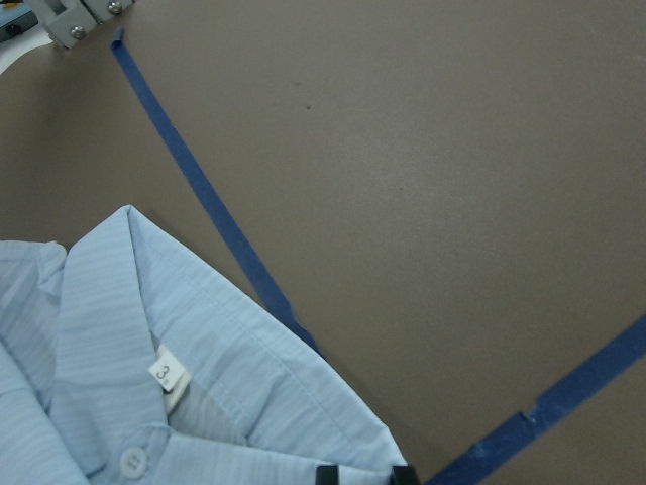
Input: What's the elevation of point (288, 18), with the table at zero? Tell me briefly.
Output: Relative to the table, the height of point (288, 18) is 0.000 meters.
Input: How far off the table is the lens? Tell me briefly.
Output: The lens's height over the table is 0.189 meters.
